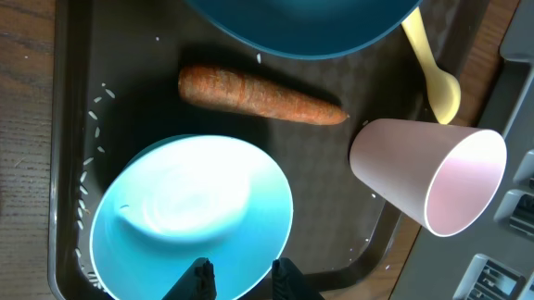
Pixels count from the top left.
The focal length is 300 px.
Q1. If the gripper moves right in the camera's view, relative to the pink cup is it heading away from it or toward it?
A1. toward it

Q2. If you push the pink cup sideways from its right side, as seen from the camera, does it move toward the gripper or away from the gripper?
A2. toward the gripper

